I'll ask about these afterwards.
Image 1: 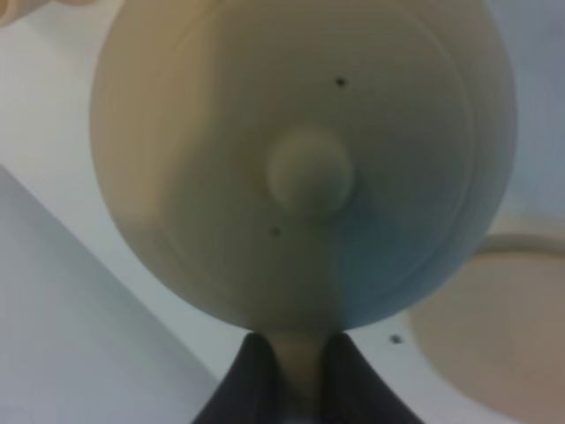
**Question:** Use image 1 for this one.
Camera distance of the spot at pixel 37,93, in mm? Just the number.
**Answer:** 302

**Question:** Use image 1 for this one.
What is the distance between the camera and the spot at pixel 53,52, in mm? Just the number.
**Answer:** 271

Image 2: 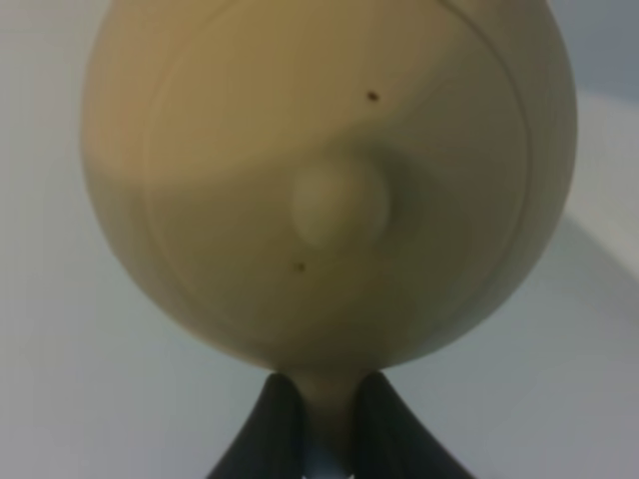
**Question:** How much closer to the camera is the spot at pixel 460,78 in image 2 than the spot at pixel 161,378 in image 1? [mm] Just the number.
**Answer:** 317

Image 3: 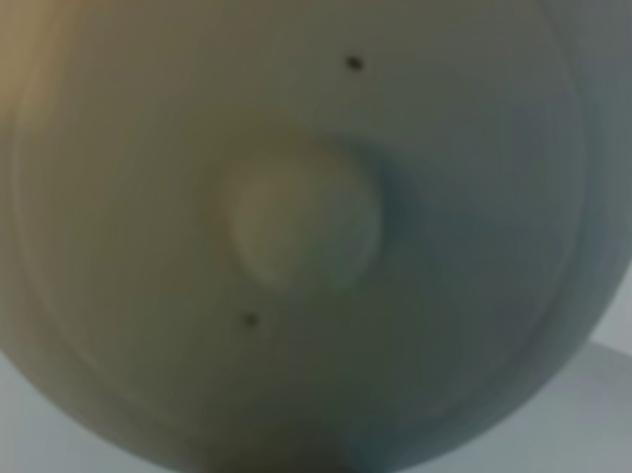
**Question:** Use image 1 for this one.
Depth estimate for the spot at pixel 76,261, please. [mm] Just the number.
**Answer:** 391

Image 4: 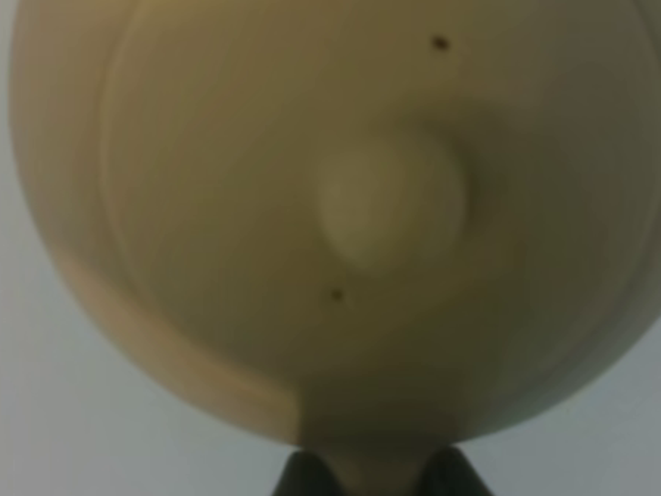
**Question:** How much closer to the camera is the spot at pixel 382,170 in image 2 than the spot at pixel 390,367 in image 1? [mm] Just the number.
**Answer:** 234

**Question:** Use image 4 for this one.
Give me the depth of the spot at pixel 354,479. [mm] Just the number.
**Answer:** 106

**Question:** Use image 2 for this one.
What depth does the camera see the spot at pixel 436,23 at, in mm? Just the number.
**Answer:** 85

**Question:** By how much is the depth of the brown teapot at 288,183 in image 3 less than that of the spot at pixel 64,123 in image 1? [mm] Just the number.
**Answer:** 224

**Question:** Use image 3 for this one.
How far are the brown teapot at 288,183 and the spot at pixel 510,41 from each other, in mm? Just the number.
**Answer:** 25

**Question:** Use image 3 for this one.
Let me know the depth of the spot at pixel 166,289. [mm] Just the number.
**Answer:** 94

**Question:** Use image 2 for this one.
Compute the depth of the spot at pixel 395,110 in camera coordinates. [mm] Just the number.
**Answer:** 87

